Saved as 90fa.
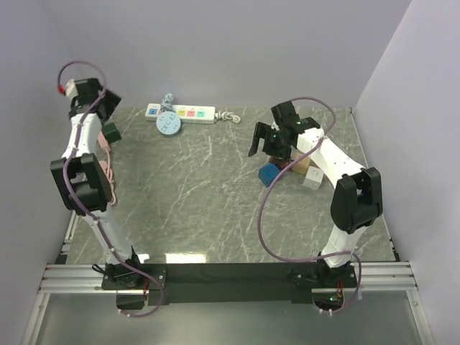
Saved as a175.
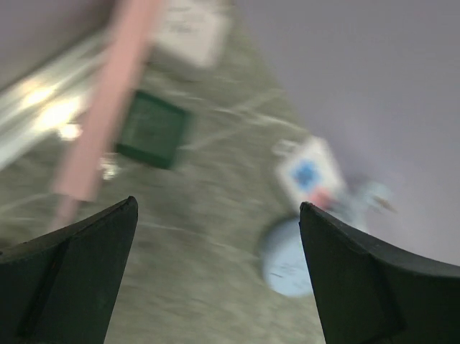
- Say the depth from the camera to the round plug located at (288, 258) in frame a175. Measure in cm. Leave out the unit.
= 34.7
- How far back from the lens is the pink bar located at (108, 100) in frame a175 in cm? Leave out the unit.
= 22.9
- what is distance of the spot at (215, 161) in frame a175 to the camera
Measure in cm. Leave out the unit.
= 34.1
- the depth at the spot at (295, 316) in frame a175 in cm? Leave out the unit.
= 41.9
